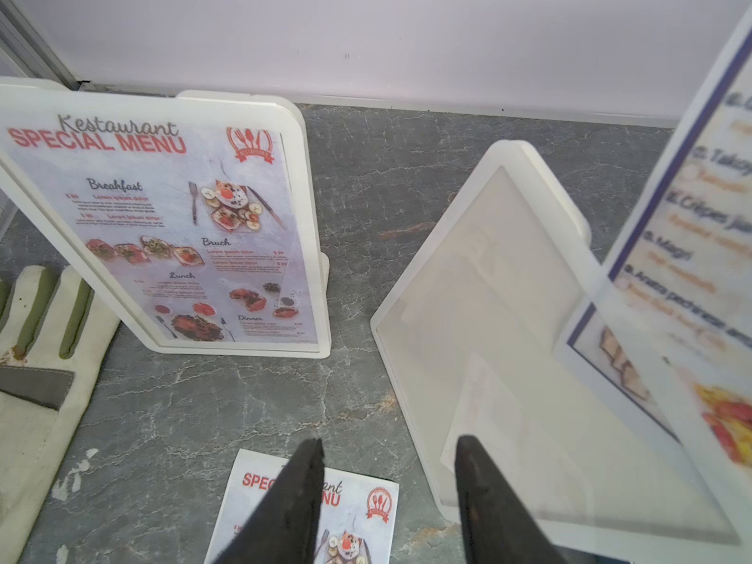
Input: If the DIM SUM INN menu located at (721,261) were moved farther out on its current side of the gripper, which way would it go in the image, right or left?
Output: right
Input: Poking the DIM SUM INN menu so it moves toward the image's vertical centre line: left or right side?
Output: right
